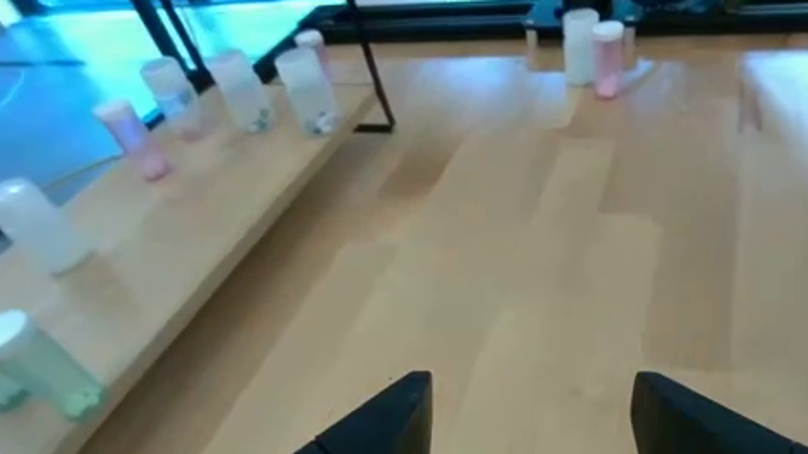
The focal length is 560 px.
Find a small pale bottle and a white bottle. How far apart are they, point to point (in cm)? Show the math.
Small pale bottle: pixel (11, 343), depth ≈ 25.7 cm
White bottle: pixel (14, 201), depth ≈ 36.0 cm
Gap across the image ≈ 12.0 cm
Depth gap = 36.0 − 25.7 = 10.3 cm
Straight-line distance = √(gap across the image² + depth gap²) = √(12.0² + 10.3²) = 15.8 cm
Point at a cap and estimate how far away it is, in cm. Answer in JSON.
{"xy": [165, 77], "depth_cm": 46.4}
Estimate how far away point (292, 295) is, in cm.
40.7
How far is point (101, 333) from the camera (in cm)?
34.3
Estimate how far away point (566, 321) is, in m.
0.350
